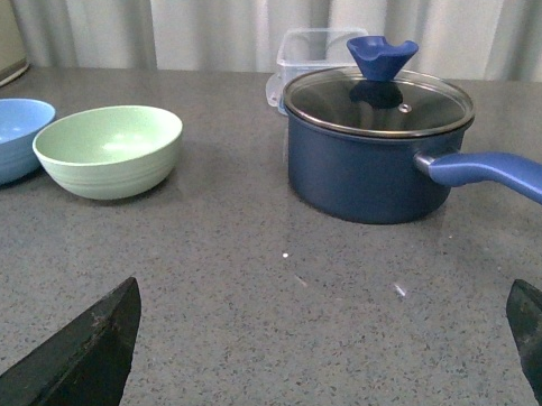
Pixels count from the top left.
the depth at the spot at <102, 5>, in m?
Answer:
Approximately 0.750 m.
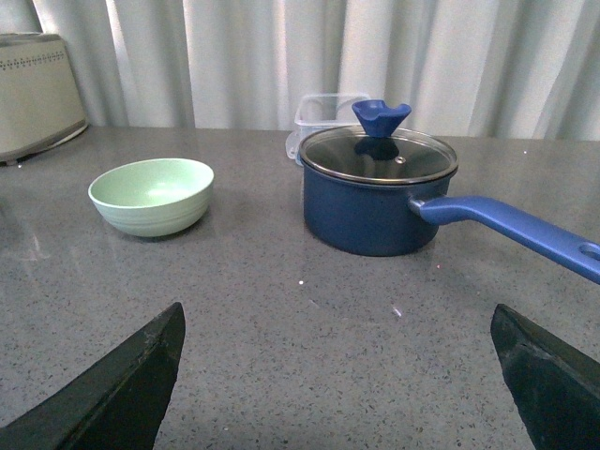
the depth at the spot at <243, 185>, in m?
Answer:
Approximately 0.547 m.
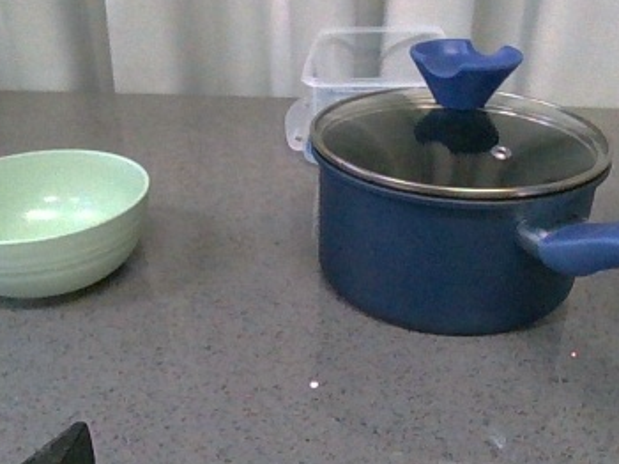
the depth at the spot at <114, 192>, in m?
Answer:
Approximately 0.474 m.
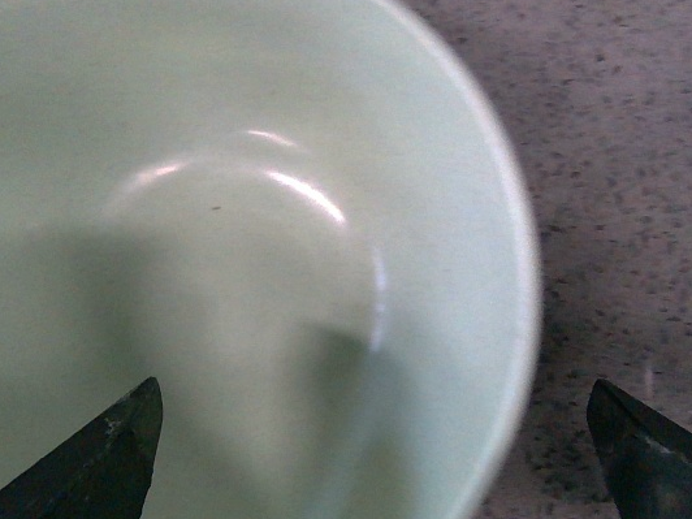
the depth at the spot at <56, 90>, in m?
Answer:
Approximately 0.114 m.
